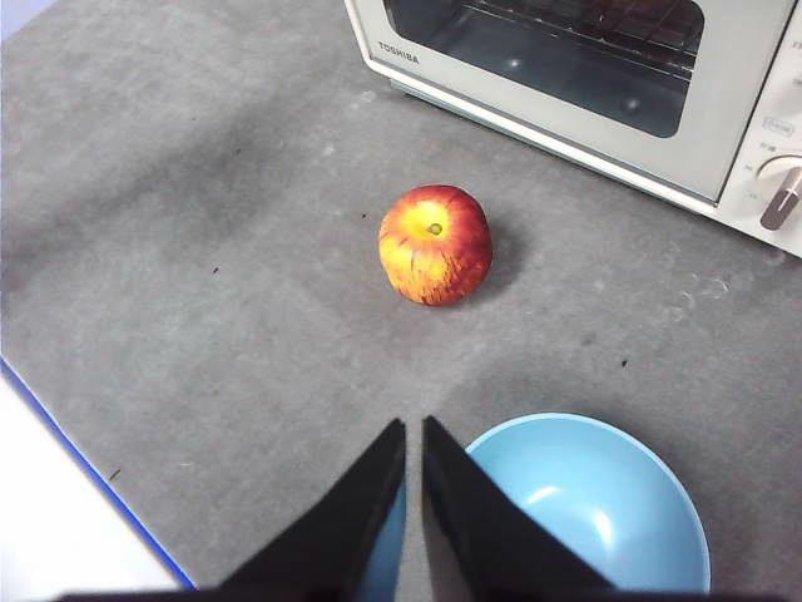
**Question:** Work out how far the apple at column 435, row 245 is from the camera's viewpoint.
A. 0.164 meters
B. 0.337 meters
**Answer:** B

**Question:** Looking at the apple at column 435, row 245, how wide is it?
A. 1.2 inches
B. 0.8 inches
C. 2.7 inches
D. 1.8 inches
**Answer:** C

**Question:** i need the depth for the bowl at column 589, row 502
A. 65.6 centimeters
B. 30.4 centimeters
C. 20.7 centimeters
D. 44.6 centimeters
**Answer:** B

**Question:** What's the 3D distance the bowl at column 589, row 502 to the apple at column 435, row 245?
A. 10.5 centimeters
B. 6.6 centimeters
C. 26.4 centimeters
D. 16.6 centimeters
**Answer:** D

